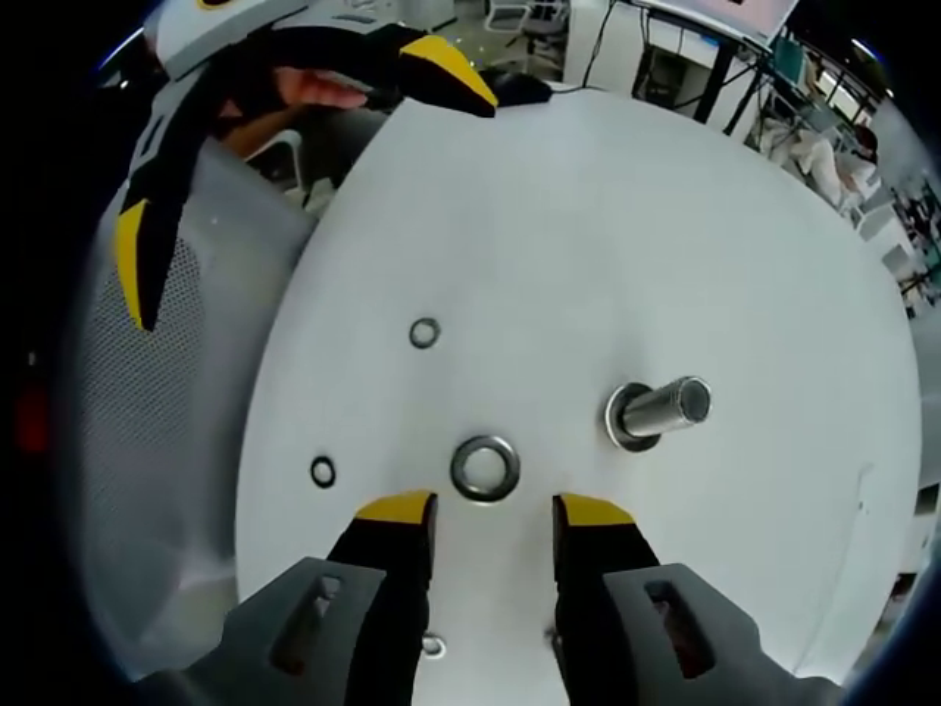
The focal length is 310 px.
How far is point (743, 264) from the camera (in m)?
0.18
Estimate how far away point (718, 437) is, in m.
0.14
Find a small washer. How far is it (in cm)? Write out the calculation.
Location: (475, 493)
Edges: (450, 469), (519, 469)
Span in pixels = 519 - 450 = 69 px
True span ~ 3.5 cm
Depth = focal length * true span / span in pixels = 310 * 3.5 / 69 = 15.7 cm
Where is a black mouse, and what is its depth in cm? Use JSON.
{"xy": [521, 94], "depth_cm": 23.7}
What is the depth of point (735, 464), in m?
0.14
